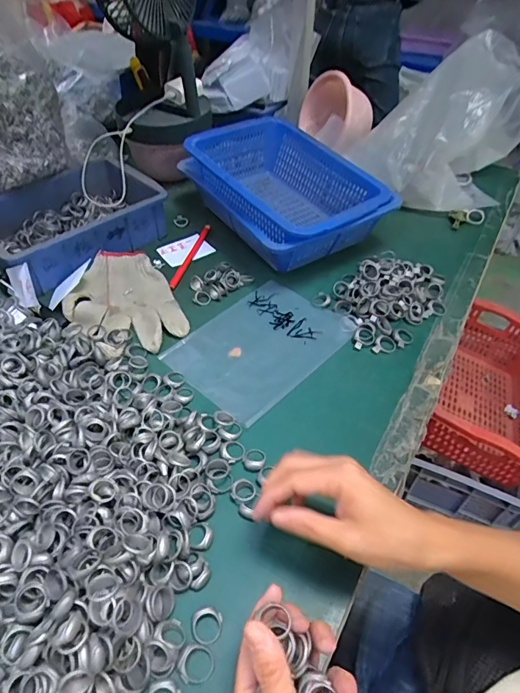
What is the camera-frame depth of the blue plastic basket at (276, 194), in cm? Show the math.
Opposite edges: (223, 126), (352, 246)
True span across the line of sight ≈ 26.1 cm
Span in the image = √((352 - 223)² + (246 - 126)²) = 176 px
Focal length ≈ 440 px
Distance from the camera = focal length × true span / span in the image = 440 × 26.1 / 176 = 65.2 cm
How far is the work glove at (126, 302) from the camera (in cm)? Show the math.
Opposite edges: (63, 313), (185, 314)
True span across the line of sight ≈ 15.7 cm
Span in the image = √((185 - 63)² + (314 - 313)²) = 122 px
Distance from the camera = focal length × true span / span in the image = 440 × 15.7 / 122 = 56.6 cm
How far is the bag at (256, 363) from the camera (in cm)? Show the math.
Opposite edges: (160, 358), (354, 326)
True span across the line of sight ≈ 23.8 cm
Span in the image = √((354 - 160)² + (358 - 326)²) = 197 px
Distance from the camera = focal length × true span / span in the image = 440 × 23.8 / 197 = 53.2 cm
